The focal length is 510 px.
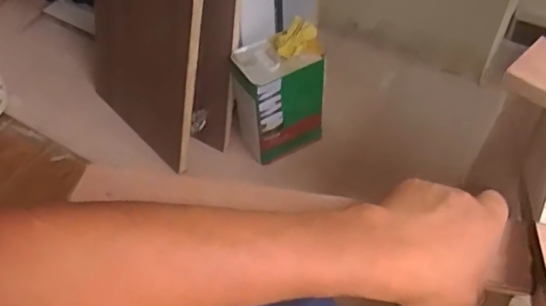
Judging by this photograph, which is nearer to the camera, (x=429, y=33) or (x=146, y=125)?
(x=146, y=125)

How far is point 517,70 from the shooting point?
0.501 meters

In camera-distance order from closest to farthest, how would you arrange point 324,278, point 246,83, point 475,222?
point 324,278, point 475,222, point 246,83

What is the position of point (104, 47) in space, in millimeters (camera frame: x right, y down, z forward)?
(-361, -225, 1094)

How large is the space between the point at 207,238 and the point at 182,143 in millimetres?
752

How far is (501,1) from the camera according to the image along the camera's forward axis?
3.749ft

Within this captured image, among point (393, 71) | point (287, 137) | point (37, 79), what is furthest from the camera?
point (37, 79)

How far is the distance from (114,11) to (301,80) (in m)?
0.405

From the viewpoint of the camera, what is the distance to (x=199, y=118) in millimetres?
1047

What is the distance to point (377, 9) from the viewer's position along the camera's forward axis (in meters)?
1.238

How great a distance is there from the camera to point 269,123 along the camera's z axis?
98.3cm

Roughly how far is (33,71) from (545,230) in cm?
137.7

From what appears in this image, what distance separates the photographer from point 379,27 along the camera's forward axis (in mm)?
1255

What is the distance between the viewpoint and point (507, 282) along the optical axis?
0.372 metres

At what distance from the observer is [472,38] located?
119.5cm

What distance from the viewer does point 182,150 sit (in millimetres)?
1019

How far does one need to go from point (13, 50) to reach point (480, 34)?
1.174 metres

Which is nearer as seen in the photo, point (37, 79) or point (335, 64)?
point (335, 64)

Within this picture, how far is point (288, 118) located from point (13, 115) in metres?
0.666

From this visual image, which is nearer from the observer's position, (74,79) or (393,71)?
(393,71)

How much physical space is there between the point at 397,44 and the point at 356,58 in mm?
104

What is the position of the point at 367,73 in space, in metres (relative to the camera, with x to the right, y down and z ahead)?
(0.233, -0.195, 1.255)

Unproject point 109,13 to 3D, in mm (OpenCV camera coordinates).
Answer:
(-331, -284, 1038)
